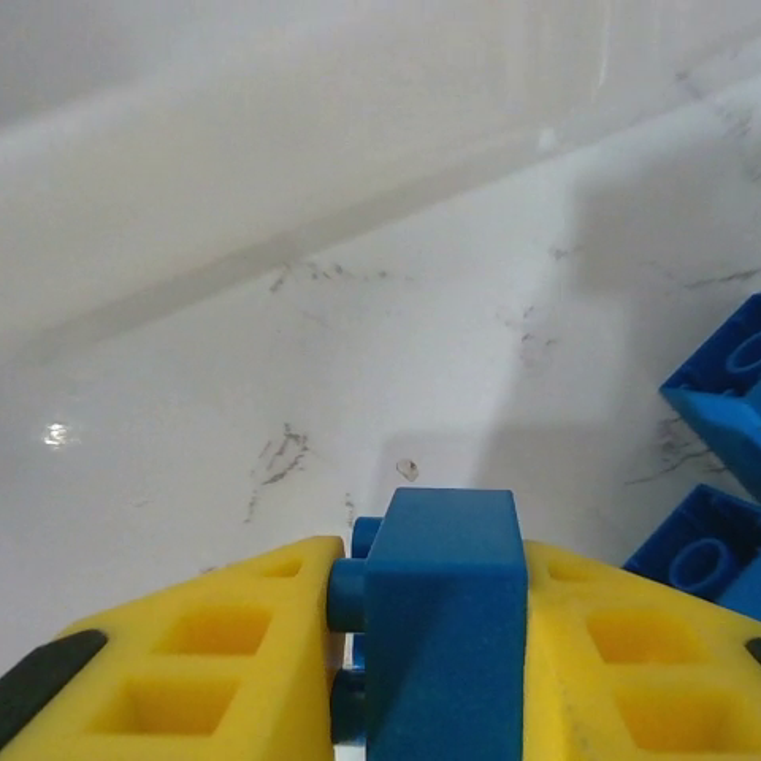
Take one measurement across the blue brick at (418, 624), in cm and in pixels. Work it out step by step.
True size: about 2.4 cm
Endpoints: (330, 624), (525, 624)
Size in the image = 525 - 330 = 195 px
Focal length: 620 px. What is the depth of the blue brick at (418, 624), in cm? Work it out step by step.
Distance from the camera = focal length * true size / size in the image = 620 * 2.4 / 195 = 7.6 cm
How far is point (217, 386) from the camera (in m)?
0.128
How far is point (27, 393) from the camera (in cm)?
12.5
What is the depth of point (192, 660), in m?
0.061
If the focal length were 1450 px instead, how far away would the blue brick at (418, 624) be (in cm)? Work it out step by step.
Distance from the camera = focal length * true size / size in the image = 1450 * 2.4 / 195 = 17.8 cm
